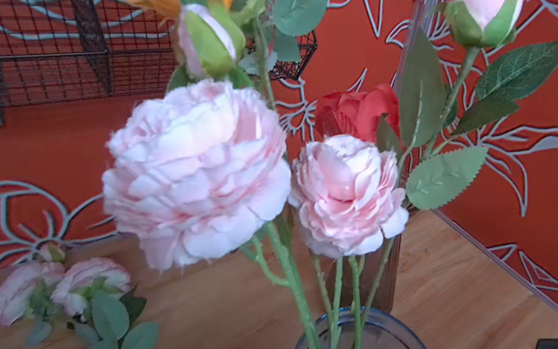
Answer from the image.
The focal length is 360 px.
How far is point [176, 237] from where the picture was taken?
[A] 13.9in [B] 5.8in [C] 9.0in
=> B
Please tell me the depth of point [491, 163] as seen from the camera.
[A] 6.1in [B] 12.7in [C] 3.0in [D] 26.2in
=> D
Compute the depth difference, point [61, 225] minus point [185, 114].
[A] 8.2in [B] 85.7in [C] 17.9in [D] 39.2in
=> C
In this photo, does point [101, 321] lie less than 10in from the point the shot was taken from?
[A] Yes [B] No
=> B
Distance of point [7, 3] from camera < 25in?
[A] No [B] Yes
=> B
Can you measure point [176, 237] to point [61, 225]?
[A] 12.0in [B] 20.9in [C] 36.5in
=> B
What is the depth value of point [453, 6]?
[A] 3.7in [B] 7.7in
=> B
